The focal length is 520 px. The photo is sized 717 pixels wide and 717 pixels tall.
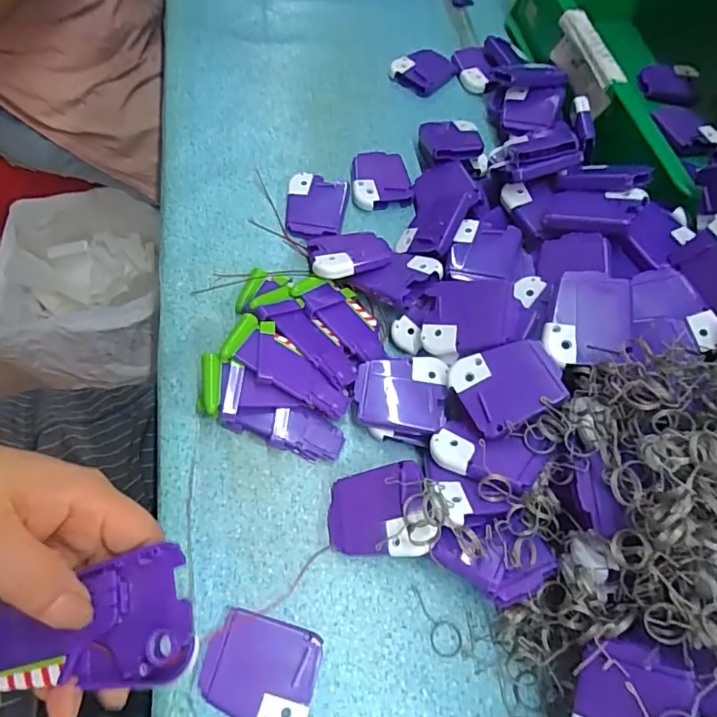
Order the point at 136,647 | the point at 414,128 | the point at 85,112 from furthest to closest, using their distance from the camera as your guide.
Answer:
the point at 85,112, the point at 414,128, the point at 136,647

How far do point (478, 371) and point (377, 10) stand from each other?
17.96 inches

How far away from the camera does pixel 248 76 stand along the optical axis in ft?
1.658

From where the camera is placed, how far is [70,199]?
85.4 cm

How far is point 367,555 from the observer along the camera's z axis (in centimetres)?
30.8

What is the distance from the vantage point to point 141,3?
2.531ft

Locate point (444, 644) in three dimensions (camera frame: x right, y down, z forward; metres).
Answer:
(0.049, 0.164, 0.310)

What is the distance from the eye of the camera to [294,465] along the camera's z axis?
1.123ft

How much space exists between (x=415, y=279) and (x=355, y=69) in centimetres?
29.7

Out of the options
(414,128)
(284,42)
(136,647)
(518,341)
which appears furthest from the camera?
(284,42)

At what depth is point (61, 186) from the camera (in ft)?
2.579

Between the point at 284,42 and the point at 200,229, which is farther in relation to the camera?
the point at 284,42

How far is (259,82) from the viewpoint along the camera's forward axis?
0.501 m

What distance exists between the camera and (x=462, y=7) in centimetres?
57.2

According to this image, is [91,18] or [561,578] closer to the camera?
[561,578]

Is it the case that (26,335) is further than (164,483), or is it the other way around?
(26,335)

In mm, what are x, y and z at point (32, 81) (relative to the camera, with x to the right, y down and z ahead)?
(-426, -363, 635)

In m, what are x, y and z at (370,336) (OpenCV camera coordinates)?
(0.009, -0.017, 0.379)

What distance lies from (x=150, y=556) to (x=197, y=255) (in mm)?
250

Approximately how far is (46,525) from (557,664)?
26.9 centimetres

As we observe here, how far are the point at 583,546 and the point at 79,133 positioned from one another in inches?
30.08

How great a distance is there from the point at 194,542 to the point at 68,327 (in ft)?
1.725

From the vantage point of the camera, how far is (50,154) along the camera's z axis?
731 mm
